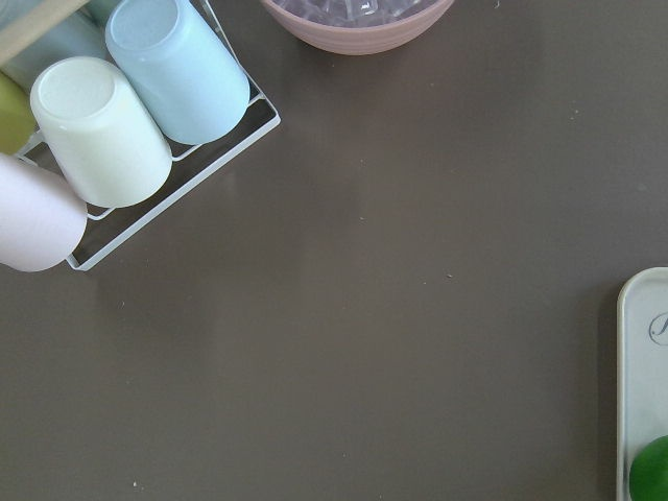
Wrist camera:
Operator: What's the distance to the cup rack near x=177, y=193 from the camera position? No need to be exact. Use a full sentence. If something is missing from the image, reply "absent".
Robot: The photo places the cup rack near x=177, y=193 at a depth of 0.43 m.
